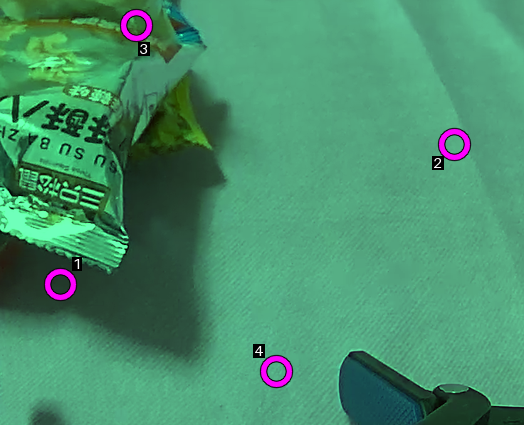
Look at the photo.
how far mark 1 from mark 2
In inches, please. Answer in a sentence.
My estimate is 7.1 inches.
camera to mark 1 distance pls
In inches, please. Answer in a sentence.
It's 7.6 inches away.
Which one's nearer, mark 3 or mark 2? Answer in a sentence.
It's mark 3.
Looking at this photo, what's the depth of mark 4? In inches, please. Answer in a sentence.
The camera is 6.8 inches from mark 4.
